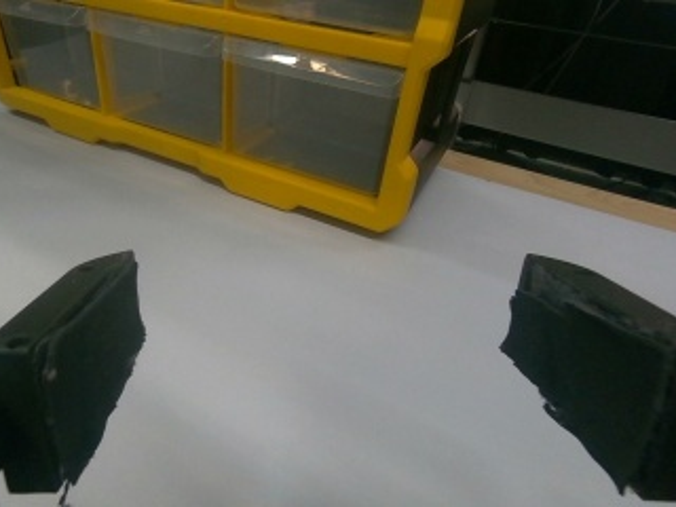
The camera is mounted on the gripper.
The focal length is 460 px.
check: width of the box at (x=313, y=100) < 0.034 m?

No

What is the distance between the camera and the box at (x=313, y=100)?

28.3 cm

